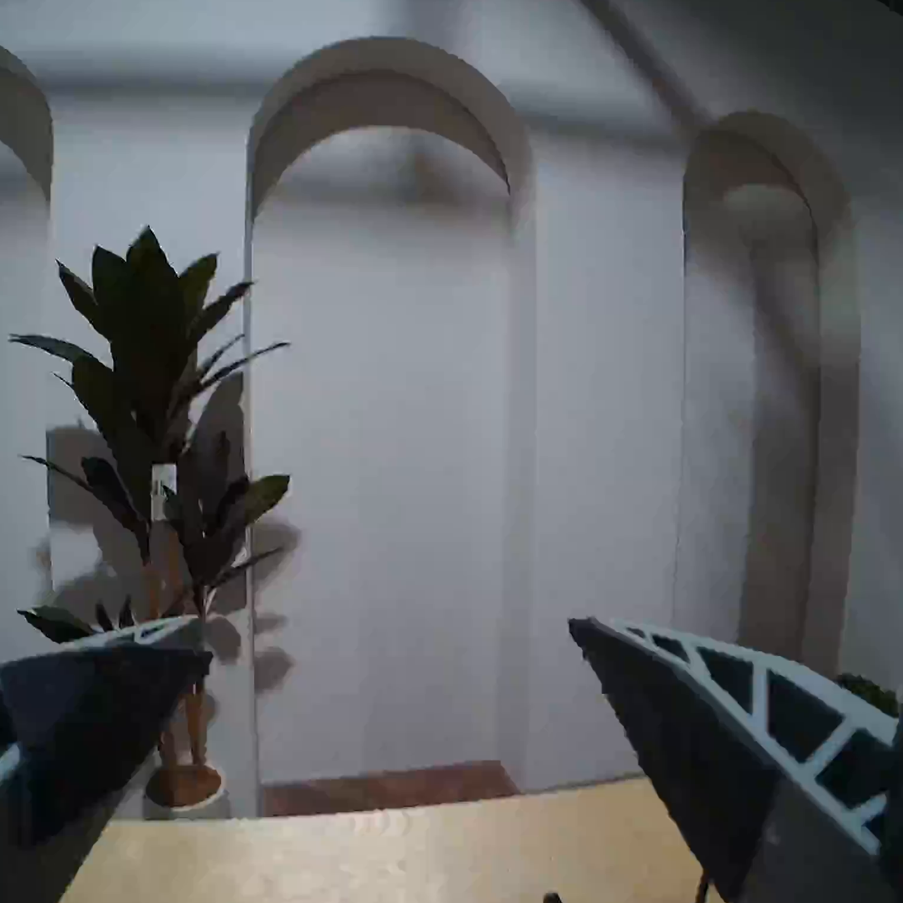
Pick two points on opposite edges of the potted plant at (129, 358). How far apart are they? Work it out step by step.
Actual size ≈ 71.3 cm
Opposite edges: (58, 265), (253, 521)
Size in the image = √((253 − 58)² + (521 − 265)²) = 322 px
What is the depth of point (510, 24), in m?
1.53
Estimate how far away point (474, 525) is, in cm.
181.6
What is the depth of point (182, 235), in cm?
139.7
